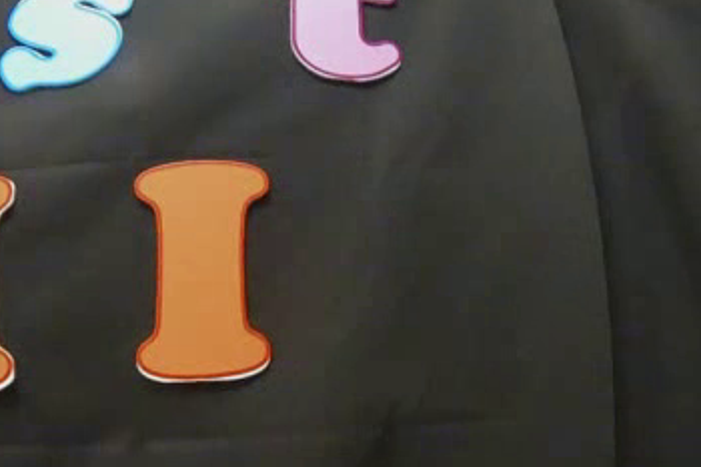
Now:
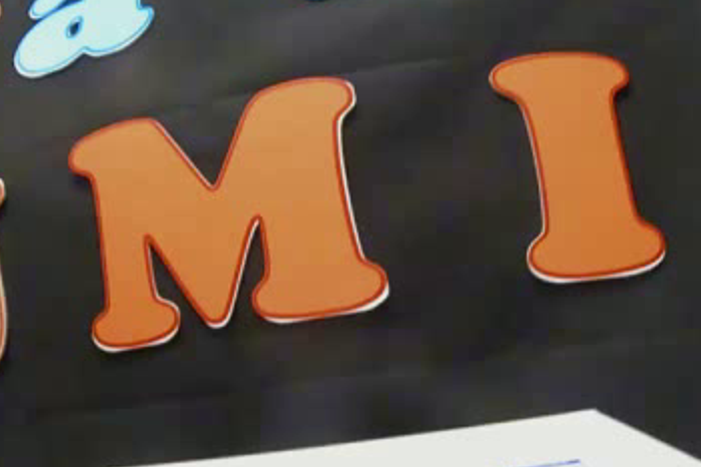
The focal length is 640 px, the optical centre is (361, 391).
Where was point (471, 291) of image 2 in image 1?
[88, 382]
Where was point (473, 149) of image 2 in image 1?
[109, 251]
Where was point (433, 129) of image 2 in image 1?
[79, 229]
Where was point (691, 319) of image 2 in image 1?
[292, 424]
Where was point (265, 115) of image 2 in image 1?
out of view
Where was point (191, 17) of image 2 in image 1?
out of view
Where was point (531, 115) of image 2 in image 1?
[164, 222]
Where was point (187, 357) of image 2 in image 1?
out of view
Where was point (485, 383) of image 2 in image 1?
[83, 464]
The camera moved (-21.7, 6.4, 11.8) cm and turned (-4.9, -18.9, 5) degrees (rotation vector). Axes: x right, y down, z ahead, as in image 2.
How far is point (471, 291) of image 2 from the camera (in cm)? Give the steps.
In image 1: (88, 382)
Lens distortion: too large to triangulate
Depth: about 69.4 cm
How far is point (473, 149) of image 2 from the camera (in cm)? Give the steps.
In image 1: (109, 251)
Lens distortion: too large to triangulate
Depth: about 67.9 cm
